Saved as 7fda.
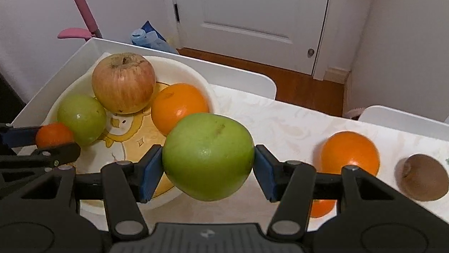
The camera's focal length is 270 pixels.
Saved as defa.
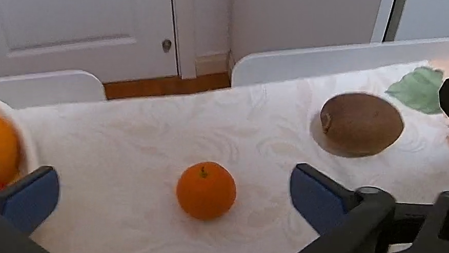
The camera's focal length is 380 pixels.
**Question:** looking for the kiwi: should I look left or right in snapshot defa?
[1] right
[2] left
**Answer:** 1

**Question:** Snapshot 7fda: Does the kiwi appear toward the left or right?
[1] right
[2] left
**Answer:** 1

